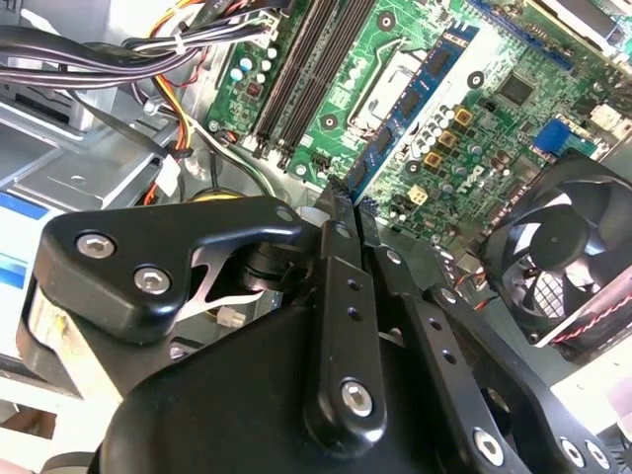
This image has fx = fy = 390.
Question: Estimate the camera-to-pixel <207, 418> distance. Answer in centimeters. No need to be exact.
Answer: 6 cm

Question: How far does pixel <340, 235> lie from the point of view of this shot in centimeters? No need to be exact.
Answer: 12 cm

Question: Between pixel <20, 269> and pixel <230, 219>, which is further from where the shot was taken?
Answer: pixel <20, 269>

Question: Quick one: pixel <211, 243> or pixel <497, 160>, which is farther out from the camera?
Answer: pixel <497, 160>

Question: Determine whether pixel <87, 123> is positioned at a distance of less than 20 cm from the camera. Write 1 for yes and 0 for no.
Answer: 0

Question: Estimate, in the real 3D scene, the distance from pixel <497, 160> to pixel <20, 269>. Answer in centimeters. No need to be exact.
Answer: 31 cm

